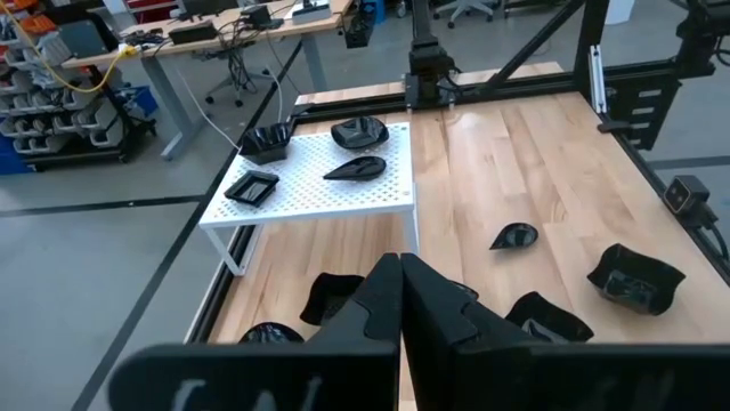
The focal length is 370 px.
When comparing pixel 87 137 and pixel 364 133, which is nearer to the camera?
pixel 364 133

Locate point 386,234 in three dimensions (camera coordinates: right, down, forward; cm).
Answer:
(3.1, 4.4, 64.5)

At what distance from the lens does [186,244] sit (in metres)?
1.966

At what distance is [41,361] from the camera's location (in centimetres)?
157.4

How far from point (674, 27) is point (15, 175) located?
5.322m

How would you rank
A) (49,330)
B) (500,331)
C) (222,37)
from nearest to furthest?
(500,331), (49,330), (222,37)

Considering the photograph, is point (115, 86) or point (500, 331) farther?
point (115, 86)

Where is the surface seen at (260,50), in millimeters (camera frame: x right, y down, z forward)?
(-1124, -1654, 3843)

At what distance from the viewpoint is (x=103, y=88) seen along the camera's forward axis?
272.4 centimetres

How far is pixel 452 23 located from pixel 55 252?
371.6 cm

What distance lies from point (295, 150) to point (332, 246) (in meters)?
0.178

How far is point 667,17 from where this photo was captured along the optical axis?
2980 mm

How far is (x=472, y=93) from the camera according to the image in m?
0.919

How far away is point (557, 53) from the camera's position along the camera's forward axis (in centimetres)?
260.5

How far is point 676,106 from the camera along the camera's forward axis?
2.168 metres

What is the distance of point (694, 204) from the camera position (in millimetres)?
536

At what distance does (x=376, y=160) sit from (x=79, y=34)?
272.3 centimetres

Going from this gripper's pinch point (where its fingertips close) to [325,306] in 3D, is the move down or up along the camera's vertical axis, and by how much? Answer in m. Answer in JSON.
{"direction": "down", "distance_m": 0.123}

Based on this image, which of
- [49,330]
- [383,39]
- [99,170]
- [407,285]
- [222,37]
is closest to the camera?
[407,285]

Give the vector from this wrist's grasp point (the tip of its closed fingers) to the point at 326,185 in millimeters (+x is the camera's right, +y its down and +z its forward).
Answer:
(-72, -54, 443)

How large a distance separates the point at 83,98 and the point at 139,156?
527 mm

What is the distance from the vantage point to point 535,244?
57.5 cm

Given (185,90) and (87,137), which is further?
(185,90)

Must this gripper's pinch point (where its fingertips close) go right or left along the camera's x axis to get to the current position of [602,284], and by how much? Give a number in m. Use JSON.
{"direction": "right", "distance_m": 0.296}

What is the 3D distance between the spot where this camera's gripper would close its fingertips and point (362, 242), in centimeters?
53.3

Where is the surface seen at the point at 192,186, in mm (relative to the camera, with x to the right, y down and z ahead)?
(-1137, -145, 2377)

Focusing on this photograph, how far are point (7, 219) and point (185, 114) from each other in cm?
134.5
